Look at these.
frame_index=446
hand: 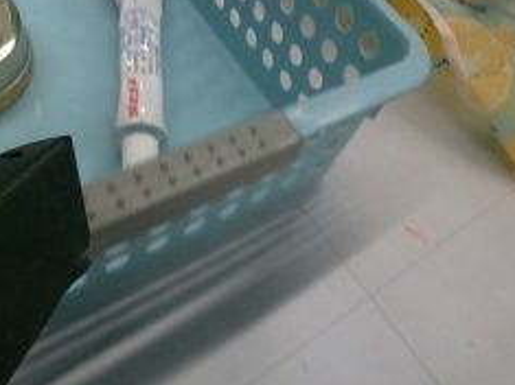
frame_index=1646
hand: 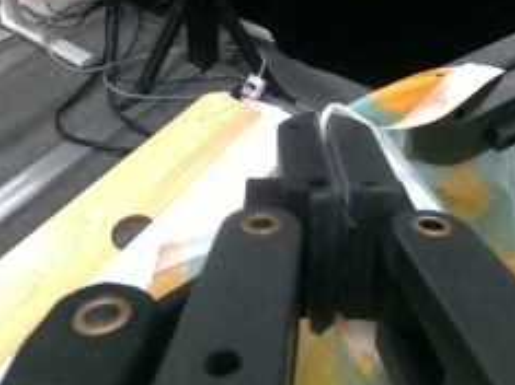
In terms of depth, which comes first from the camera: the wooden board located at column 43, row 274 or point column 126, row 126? wooden board located at column 43, row 274
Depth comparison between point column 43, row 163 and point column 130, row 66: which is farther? point column 130, row 66
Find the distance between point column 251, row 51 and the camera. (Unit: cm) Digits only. 160.5
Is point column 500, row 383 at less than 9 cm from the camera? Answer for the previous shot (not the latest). No
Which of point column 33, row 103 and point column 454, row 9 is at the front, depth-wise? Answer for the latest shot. point column 454, row 9
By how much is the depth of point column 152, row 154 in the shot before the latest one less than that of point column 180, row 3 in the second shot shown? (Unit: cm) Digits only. 129.4
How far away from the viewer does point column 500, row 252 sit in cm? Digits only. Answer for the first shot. 22.4
